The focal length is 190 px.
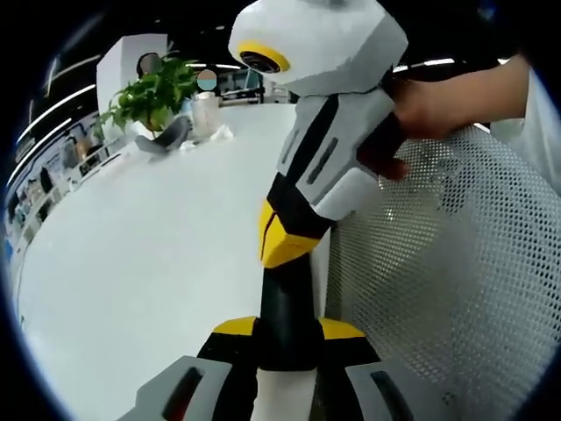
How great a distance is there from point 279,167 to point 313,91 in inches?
2.24

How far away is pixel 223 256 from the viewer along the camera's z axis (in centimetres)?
16.5

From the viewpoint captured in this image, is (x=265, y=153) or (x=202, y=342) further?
(x=265, y=153)

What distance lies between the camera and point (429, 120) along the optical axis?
6.6 cm

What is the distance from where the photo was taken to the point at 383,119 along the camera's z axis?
0.209 feet

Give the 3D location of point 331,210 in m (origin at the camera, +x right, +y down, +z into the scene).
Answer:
(0.019, -0.008, 0.085)

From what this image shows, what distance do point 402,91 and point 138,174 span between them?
1.668 feet

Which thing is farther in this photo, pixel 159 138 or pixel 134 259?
pixel 159 138

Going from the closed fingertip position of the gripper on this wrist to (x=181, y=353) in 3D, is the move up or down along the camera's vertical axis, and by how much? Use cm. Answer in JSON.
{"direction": "down", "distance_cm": 4.3}

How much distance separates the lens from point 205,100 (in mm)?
379

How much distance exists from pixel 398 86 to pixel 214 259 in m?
0.193

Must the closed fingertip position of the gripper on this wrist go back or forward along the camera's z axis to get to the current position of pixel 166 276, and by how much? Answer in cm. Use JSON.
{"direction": "forward", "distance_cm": 2.0}

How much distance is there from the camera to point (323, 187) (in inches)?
3.16

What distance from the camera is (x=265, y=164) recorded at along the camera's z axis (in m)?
0.311

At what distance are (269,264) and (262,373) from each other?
78 mm

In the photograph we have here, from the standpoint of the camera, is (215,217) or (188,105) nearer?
(215,217)

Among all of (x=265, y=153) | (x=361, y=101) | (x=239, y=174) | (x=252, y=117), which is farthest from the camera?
(x=252, y=117)

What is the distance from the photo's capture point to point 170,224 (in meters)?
0.197

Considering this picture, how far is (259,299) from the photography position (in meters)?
0.136

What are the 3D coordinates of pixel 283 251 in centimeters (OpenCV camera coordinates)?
(-0.4, 1.5, 11.2)

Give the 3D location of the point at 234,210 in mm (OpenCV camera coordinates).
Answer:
(-68, -19, 215)

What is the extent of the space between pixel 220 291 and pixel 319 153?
127mm

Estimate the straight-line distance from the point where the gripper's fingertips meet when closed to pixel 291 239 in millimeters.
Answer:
49

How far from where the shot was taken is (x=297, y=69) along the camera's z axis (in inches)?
2.62

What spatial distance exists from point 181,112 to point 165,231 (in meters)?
0.473

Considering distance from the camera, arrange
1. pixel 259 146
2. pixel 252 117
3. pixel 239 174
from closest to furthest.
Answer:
1. pixel 239 174
2. pixel 259 146
3. pixel 252 117

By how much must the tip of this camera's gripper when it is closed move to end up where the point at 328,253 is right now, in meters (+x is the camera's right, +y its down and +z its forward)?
(0.037, -0.025, 0.044)
